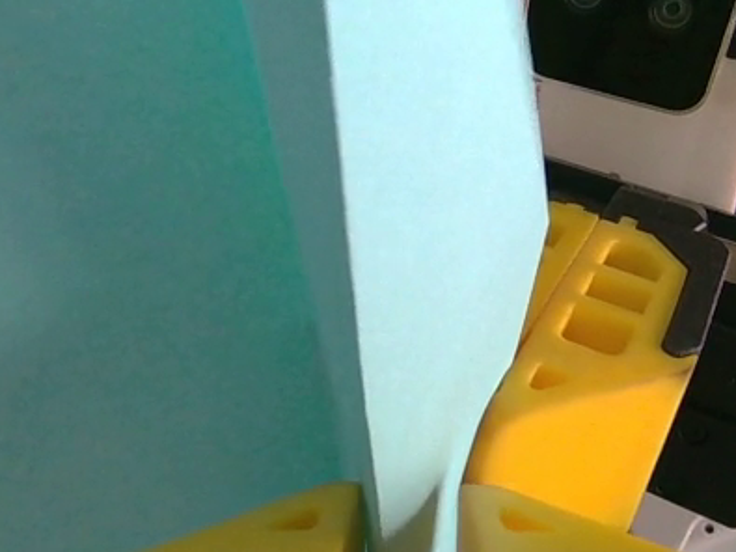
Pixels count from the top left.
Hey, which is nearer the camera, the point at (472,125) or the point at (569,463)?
the point at (472,125)
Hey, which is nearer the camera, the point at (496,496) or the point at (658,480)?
the point at (496,496)
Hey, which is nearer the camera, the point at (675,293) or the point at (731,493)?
the point at (675,293)
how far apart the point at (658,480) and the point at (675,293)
6.4 centimeters
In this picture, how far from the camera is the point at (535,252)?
10.3 centimeters
